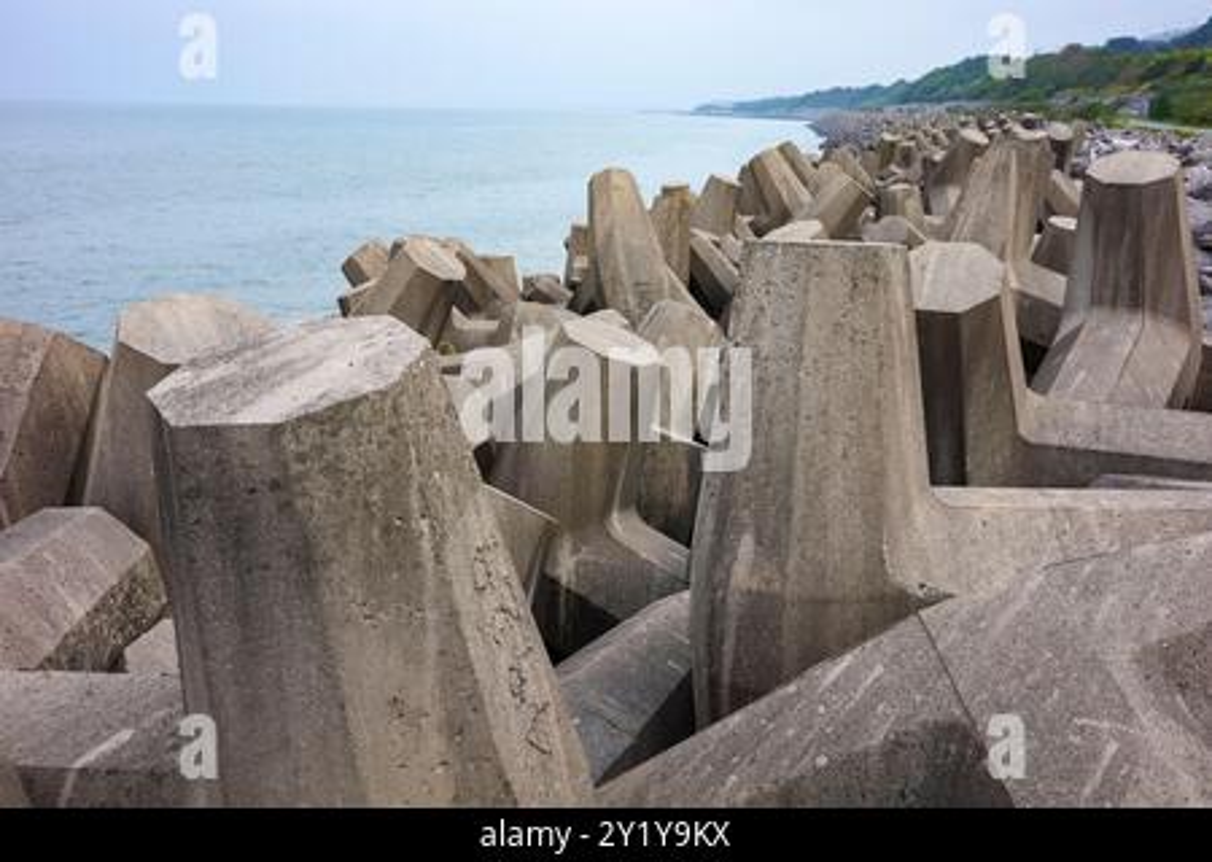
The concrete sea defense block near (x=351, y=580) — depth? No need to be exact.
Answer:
4.1 m
